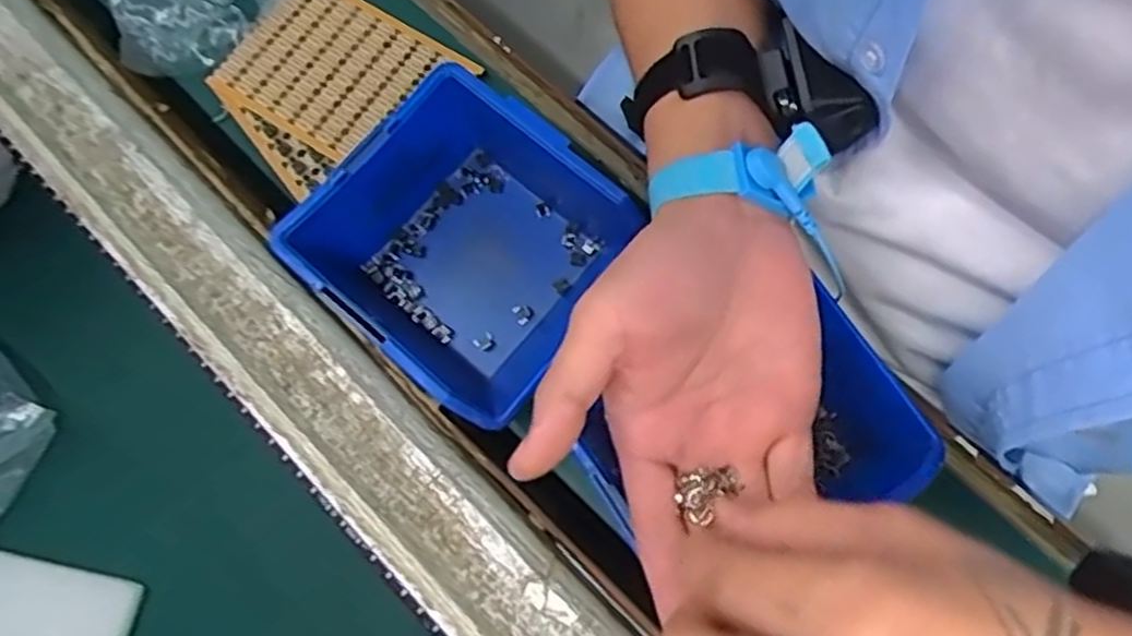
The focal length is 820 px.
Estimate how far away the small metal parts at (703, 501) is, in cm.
30.4
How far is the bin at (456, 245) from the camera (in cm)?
39.7
